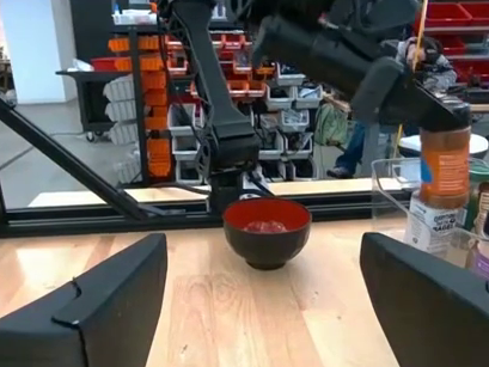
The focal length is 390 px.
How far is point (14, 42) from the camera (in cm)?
475.2
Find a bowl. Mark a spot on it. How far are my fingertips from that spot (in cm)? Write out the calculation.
Where the fingertips would meet: at (263, 247), depth ≈ 10.9 cm
Bowl: at (267, 249), depth ≈ 46.5 cm
Forward = object depth - fingertip depth = 46.5 - 10.9 = 35.6 cm
Right of the fingertips ≈ 3.9 cm
Down from the fingertips ≈ 6.3 cm
Straight-line distance = √(forward² + right² + down²) = √(35.6² + 3.9² + 6.3²) = 36.4 cm
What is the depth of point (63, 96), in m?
4.950
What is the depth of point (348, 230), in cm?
60.0
